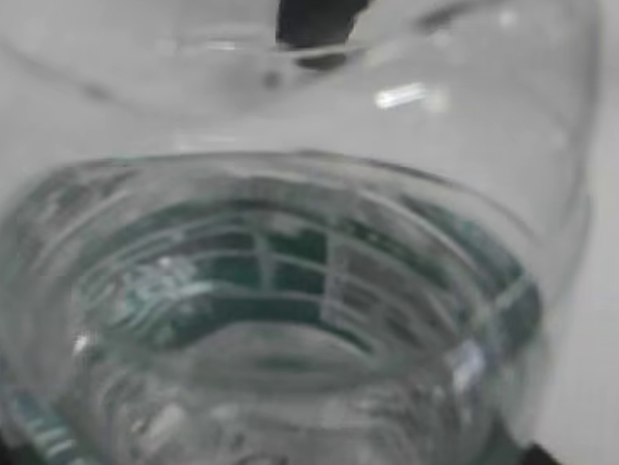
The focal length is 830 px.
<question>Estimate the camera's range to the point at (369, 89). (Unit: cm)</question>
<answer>34.3 cm</answer>
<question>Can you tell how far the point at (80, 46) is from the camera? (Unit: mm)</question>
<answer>357 mm</answer>
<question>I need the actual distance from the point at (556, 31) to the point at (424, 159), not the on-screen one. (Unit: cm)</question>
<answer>14.6 cm</answer>
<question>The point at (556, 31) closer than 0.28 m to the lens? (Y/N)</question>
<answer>N</answer>
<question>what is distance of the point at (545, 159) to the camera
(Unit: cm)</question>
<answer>30.7 cm</answer>
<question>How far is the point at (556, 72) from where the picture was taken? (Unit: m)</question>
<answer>0.369 m</answer>
